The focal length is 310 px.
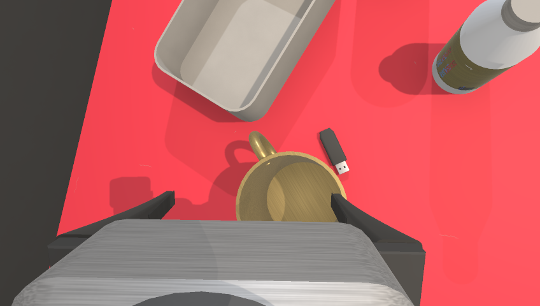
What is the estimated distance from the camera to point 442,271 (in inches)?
12.58

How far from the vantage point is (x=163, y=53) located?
14.18 inches

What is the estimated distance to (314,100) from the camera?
36.2 cm

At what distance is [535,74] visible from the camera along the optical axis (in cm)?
31.7

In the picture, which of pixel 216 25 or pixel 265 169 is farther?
pixel 216 25

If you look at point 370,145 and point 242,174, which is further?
point 242,174

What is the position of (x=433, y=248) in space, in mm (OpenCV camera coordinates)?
(173, 100, 323)

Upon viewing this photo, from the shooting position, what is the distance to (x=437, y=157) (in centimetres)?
33.0

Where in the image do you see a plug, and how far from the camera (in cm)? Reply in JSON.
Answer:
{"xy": [333, 150], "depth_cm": 34.5}

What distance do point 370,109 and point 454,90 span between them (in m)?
0.086

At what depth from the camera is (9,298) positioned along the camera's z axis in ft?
2.232

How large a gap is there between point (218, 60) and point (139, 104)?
0.123m

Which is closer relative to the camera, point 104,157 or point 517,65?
point 517,65

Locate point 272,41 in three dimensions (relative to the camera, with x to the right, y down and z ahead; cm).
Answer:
(0.3, -13.7, 37.6)

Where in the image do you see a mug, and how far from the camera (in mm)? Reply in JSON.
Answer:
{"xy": [286, 187], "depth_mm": 357}

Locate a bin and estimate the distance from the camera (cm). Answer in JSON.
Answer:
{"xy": [238, 48], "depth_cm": 38.5}

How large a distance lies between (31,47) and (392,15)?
68.1 cm

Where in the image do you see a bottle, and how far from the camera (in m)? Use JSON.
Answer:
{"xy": [488, 44], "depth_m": 0.238}

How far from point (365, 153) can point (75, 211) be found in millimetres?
387

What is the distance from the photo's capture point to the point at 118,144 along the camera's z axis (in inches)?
16.24

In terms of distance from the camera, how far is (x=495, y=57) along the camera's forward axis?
241 mm
